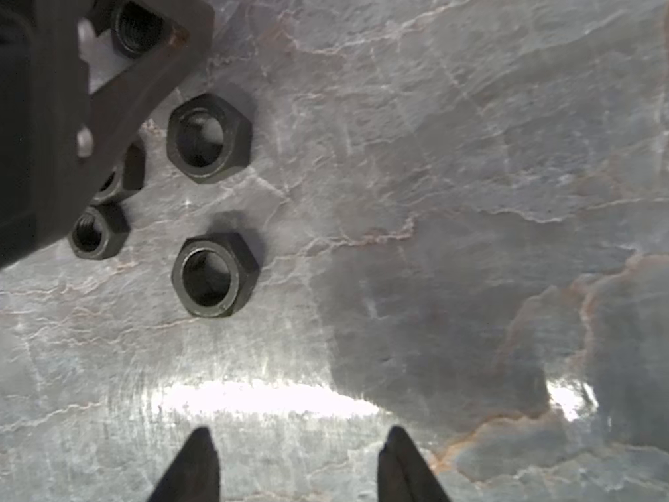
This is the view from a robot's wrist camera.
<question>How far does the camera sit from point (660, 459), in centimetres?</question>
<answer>Close to 13.4 centimetres.</answer>
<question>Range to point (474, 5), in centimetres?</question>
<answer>Estimated at 12.5 centimetres.</answer>
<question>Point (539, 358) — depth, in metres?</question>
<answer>0.135 metres from the camera.</answer>
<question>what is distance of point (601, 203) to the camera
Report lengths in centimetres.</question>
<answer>I'd say 12.8 centimetres.</answer>
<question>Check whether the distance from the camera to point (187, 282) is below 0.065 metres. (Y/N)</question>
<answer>N</answer>
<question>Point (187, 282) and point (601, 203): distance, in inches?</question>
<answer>About 4.7 inches apart.</answer>
